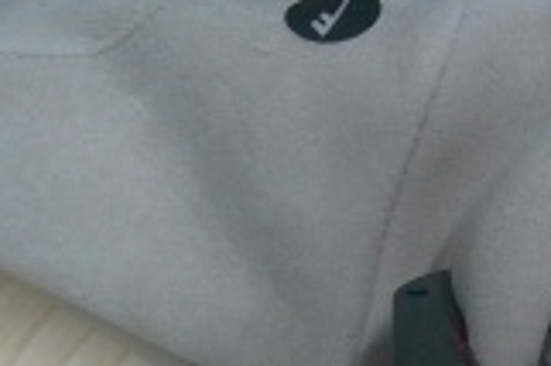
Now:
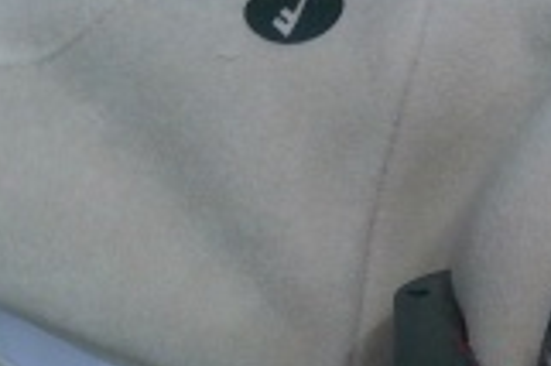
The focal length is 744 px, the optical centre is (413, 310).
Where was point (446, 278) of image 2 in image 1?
moved
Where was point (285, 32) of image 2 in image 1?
moved
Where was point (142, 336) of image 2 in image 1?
moved
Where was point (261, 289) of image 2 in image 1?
moved
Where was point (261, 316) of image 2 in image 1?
moved
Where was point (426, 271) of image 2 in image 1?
moved
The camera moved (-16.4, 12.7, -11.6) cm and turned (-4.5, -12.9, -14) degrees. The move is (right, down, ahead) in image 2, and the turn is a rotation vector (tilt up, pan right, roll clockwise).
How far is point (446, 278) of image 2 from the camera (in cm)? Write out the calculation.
In image 1: it moved, so can't triangulate
Depth by eye: about 11.0 cm
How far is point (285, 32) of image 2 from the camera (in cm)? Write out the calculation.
In image 1: it moved, so can't triangulate
Depth by eye: about 12.6 cm
